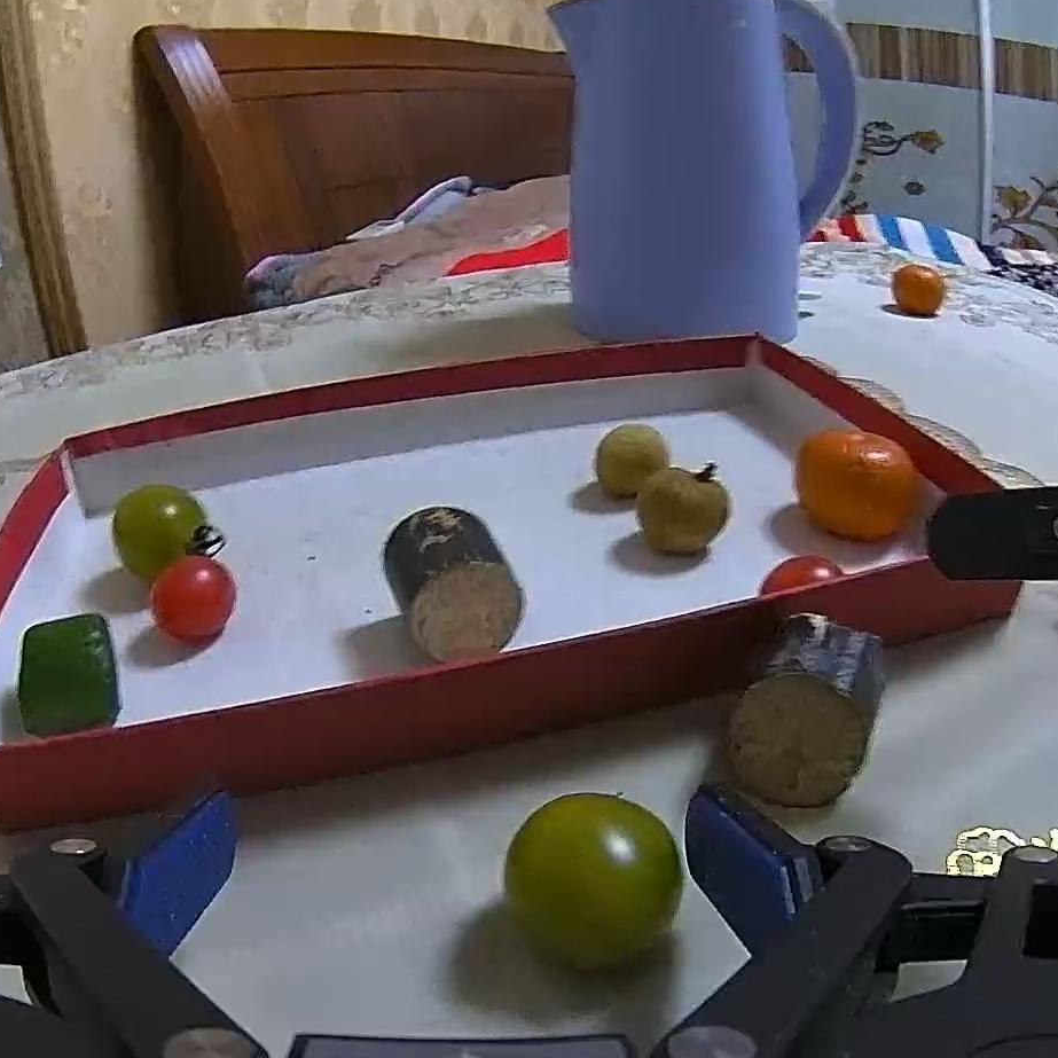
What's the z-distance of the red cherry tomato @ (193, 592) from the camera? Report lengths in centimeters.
25
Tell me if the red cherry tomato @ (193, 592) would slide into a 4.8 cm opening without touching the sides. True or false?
true
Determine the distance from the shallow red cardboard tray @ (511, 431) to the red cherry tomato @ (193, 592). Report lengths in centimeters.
17
